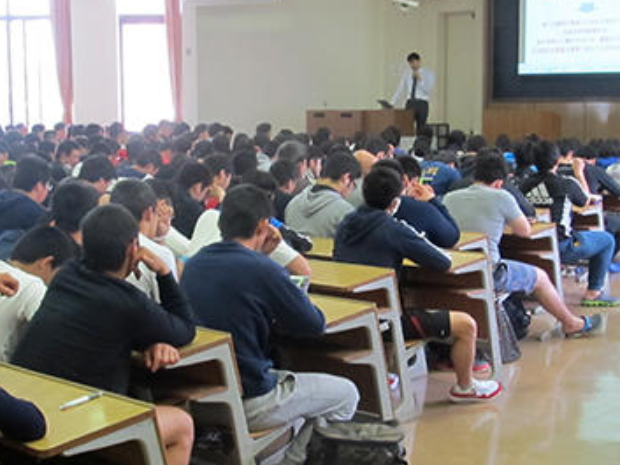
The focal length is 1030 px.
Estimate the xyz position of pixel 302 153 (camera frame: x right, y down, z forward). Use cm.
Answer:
(-5, -60, 789)

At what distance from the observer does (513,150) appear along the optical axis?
9.57 m

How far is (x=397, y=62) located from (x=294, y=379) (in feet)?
41.9

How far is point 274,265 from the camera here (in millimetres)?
3710

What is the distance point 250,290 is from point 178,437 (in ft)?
2.12

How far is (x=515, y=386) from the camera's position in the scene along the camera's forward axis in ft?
17.9

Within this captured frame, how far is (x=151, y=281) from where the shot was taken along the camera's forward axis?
3663 millimetres

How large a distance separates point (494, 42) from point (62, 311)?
42.5 feet

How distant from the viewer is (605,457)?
14.4 feet

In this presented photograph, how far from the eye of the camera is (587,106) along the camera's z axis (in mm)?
14297

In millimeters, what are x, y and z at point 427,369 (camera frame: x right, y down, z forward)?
(626, 729, 5470)

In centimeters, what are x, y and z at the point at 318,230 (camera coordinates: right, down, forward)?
(5, -1, 570)

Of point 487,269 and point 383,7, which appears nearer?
point 487,269

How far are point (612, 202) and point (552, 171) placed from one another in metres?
1.76

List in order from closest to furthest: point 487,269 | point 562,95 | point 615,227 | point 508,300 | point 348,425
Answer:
point 348,425, point 487,269, point 508,300, point 615,227, point 562,95

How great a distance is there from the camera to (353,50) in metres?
16.2

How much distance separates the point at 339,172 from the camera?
591 centimetres

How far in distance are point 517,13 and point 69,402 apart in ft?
42.9

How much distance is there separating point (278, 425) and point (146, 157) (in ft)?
15.5

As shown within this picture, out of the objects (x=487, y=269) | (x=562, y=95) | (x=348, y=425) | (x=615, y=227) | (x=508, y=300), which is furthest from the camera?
(x=562, y=95)

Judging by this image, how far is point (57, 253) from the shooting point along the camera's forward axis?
362cm

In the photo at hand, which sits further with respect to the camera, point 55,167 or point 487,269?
point 55,167
